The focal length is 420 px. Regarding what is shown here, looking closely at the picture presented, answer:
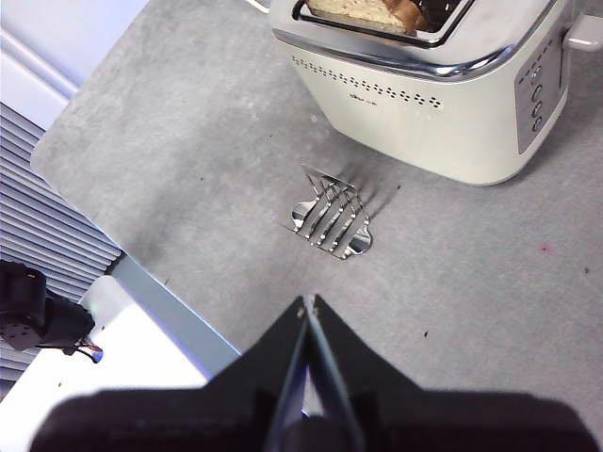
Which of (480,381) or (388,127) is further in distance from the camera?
(388,127)

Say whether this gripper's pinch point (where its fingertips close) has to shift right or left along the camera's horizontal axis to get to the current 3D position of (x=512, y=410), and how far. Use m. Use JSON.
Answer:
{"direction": "right", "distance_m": 0.025}

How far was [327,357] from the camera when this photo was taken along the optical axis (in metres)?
0.093

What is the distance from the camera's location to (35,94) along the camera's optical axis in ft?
4.409

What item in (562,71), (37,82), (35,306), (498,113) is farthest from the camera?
(37,82)

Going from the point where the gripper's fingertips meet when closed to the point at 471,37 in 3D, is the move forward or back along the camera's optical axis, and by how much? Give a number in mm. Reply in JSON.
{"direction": "forward", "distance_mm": 169}

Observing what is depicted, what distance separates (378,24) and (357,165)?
0.659 feet

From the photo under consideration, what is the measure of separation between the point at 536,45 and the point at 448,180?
0.177 metres

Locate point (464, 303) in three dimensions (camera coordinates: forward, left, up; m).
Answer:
(0.399, -0.145, -0.074)

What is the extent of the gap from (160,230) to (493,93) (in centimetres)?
48.0

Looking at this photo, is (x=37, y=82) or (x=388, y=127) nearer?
(x=388, y=127)

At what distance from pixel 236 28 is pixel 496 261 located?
59.2 cm

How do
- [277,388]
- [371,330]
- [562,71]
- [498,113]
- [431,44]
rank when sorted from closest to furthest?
[277,388] → [431,44] → [498,113] → [562,71] → [371,330]

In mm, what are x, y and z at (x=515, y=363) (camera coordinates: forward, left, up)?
(361, -175, -118)

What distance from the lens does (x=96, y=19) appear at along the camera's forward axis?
1352 millimetres

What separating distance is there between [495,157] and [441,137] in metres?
0.053

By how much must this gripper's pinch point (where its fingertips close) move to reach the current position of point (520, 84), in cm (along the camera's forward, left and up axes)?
(18.9, -15.3, 13.2)

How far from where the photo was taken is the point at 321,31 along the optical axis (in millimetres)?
364

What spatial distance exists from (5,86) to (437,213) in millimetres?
1402

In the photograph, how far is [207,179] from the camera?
0.622 metres

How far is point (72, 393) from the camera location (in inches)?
22.53

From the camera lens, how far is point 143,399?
0.056m

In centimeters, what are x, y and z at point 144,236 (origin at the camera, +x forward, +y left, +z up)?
(62.9, 24.3, -1.8)

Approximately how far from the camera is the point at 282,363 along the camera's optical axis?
88 mm

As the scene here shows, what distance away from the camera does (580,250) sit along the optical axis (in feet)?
1.228

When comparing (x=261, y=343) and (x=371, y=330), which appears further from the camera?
(x=371, y=330)

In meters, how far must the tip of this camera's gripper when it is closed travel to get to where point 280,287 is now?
0.375
